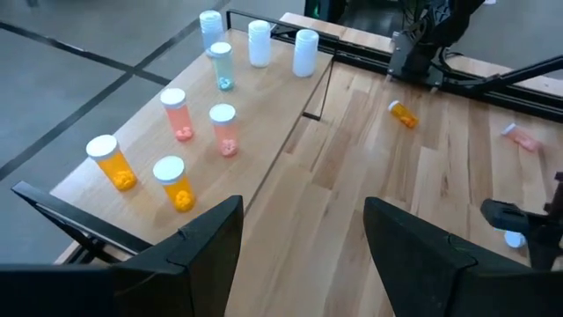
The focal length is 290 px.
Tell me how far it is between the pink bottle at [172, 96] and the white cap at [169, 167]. Straight line: 9.7 centimeters.
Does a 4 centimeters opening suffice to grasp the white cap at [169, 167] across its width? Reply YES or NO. YES.
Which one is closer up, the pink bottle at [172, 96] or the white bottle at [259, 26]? Going with the pink bottle.
